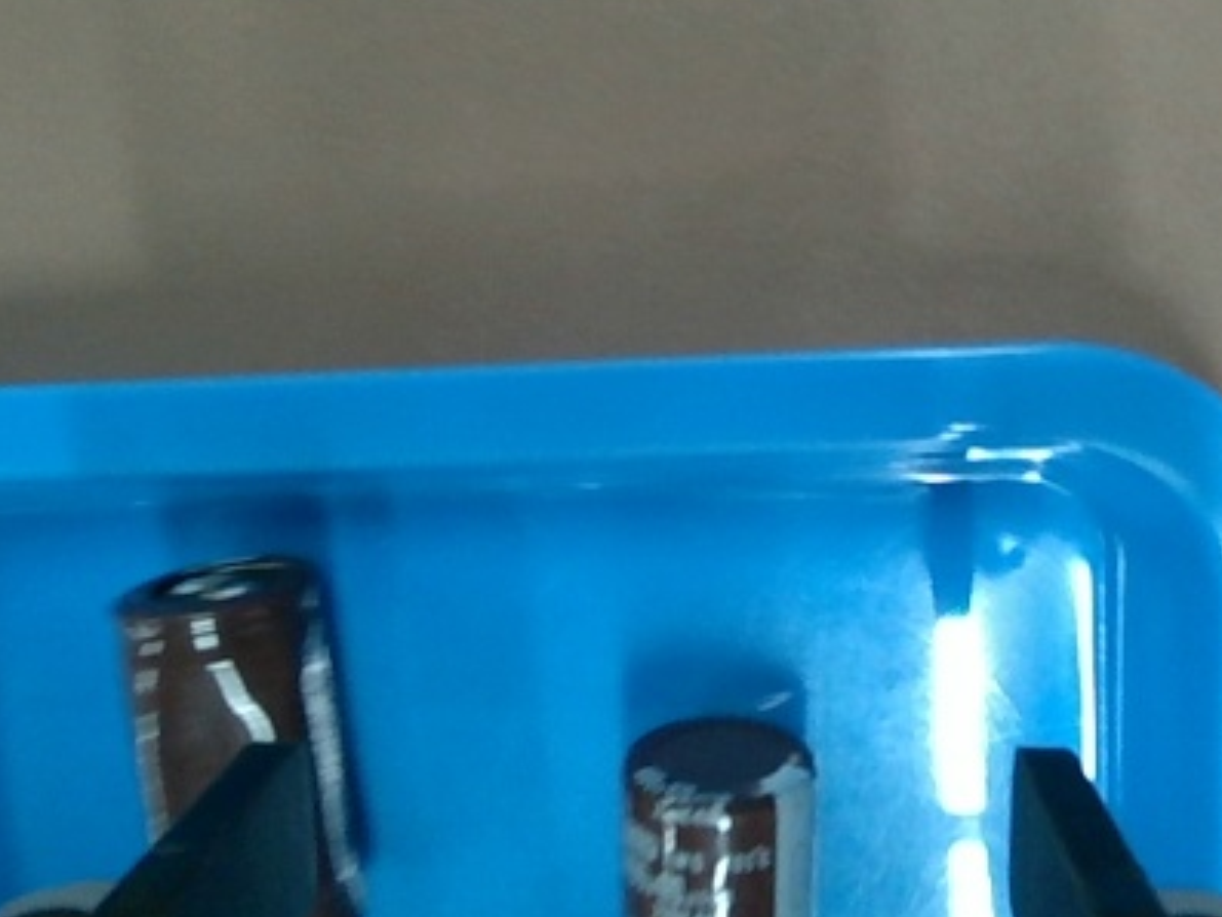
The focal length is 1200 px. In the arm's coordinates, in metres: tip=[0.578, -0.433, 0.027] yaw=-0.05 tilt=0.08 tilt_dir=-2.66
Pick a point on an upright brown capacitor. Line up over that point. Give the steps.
Upright brown capacitor: pixel (721, 900)
Going straight down, the gripper lands at: (672, 770)
Offset right in the image ≈ 0.008 m
Offset up in the image ≈ -0.017 m
Image right, in the arm's axes = (cos(yaw), sin(yaw)) = (cos(-0.05), sin(-0.05)) = (0.999, -0.050)
Image up, in the arm's axes = (-sin(yaw), cos(yaw)) = (0.050, 0.999)
Move = offset right · image right + offset up · image up = 0.008 · (0.999, -0.050) + (-0.017) · (0.050, 0.999) = (0.007, -0.017) m
New position = tip + move = (0.578, -0.433) + (0.007, -0.017) = (0.585, -0.450) m
Distance to move = √(0.007² + (-0.017)²) = 0.018 m
Lined up already (within 0.02 m)? 0.018 < 0.02, so yes
